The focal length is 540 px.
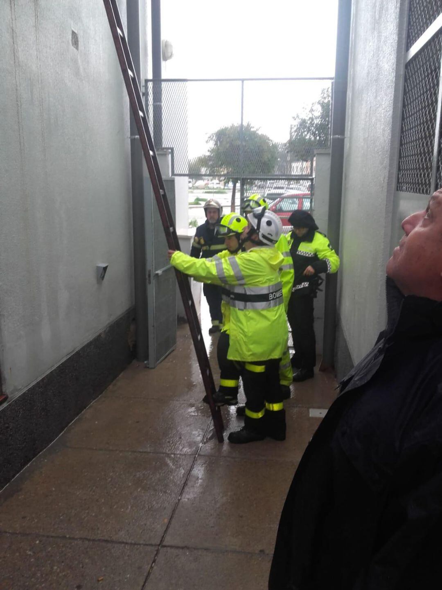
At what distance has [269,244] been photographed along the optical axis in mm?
4234

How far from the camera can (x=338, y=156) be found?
237 inches

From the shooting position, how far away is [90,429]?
185 inches

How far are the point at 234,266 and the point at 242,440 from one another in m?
1.45

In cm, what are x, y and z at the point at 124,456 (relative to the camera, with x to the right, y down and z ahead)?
(-75, 126, 421)

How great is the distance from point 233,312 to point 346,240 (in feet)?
6.24

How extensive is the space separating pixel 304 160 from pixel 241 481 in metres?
4.06

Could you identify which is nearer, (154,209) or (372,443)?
(372,443)

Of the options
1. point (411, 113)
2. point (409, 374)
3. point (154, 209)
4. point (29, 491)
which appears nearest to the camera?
point (409, 374)

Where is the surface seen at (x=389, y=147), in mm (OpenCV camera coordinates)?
(997, -874, 3189)

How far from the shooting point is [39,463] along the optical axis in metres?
4.07

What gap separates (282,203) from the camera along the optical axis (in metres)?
7.56

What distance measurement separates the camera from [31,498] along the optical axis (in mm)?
3615

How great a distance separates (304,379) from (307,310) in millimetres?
769

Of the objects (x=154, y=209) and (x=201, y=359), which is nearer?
(x=201, y=359)

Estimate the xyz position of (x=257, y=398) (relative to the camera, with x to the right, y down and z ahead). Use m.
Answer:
(0.30, 0.85, 4.42)

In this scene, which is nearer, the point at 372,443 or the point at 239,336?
the point at 372,443

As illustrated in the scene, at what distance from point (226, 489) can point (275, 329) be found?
128cm

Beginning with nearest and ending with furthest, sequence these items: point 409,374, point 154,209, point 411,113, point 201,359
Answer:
point 409,374, point 411,113, point 201,359, point 154,209

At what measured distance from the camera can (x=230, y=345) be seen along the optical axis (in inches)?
173

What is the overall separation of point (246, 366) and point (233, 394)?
36cm

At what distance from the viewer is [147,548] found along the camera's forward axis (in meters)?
3.14

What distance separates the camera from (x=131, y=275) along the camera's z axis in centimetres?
647
